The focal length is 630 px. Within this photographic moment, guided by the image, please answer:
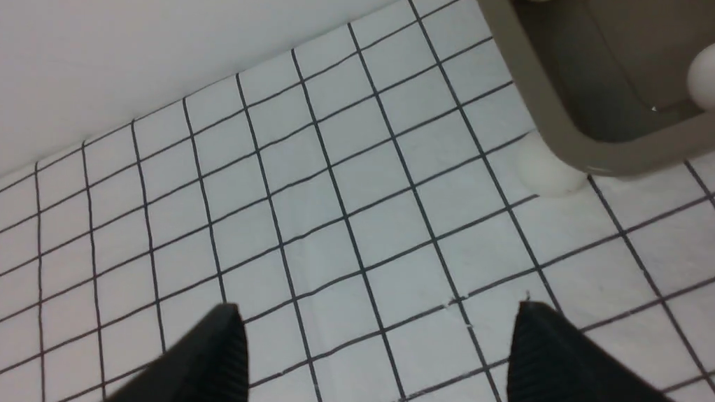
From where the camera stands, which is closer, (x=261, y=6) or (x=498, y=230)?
(x=498, y=230)

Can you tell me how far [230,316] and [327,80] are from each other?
0.365m

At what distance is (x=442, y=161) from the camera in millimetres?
397

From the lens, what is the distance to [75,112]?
496 mm

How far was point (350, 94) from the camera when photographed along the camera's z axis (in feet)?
1.459

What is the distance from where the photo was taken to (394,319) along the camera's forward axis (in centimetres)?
36.6

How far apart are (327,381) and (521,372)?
27.0 cm

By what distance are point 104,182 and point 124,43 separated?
0.366 feet

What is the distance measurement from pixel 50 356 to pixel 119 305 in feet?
0.195

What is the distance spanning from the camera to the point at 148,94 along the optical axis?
1.629 ft

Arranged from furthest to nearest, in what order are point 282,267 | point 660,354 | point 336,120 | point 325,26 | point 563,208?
1. point 325,26
2. point 336,120
3. point 282,267
4. point 563,208
5. point 660,354

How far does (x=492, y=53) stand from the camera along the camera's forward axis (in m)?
0.416

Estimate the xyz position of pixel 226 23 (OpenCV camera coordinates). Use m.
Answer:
(-0.094, -0.128, 0.453)

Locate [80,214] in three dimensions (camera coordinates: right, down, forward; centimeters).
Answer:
(-21.2, 1.0, 48.9)

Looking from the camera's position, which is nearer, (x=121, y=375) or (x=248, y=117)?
(x=121, y=375)

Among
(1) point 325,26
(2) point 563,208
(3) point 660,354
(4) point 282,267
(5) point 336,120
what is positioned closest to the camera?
(3) point 660,354

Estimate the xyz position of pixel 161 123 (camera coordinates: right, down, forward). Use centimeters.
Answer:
(-15.4, -6.1, 49.8)

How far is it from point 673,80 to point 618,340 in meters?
0.154

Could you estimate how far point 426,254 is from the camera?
1.231ft

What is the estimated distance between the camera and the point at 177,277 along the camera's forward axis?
0.432m

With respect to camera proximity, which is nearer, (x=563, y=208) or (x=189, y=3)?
(x=563, y=208)

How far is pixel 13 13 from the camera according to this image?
40.7 centimetres

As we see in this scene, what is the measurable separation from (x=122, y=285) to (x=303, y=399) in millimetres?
166
